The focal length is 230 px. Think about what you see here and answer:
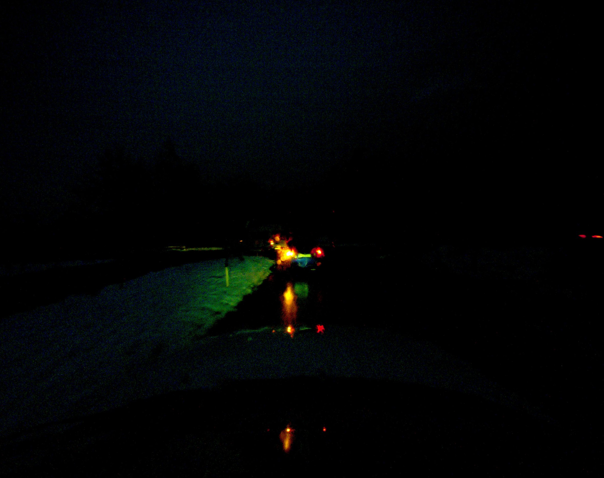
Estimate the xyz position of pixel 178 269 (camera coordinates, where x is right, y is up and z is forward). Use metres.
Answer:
(-5.24, -1.28, 9.76)

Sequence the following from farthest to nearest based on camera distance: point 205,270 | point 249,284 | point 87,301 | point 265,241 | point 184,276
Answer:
point 265,241, point 205,270, point 184,276, point 249,284, point 87,301

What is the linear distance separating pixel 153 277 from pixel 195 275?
148 cm

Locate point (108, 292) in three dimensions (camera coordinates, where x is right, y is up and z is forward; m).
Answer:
(-4.86, -1.33, 5.81)

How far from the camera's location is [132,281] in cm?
748

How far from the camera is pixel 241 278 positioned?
7.93 meters

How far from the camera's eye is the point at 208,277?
7795 millimetres

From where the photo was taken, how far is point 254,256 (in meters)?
16.9

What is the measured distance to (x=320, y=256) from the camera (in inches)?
382

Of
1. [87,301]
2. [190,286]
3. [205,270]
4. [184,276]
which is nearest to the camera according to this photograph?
[87,301]

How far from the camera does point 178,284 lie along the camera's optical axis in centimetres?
668

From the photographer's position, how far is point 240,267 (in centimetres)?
1060

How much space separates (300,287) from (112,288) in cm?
603

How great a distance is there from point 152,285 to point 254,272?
3.45 m

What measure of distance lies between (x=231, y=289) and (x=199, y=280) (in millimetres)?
1719

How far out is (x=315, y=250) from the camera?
9646mm

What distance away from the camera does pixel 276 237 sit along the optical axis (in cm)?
1965

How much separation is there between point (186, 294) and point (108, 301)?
1493 millimetres

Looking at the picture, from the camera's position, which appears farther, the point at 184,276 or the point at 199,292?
the point at 184,276

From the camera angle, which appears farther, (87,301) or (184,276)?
(184,276)

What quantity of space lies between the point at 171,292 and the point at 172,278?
2.10 metres

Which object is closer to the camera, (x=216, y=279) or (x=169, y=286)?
(x=169, y=286)

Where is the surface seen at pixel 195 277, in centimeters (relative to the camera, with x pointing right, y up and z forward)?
(-363, -131, 788)
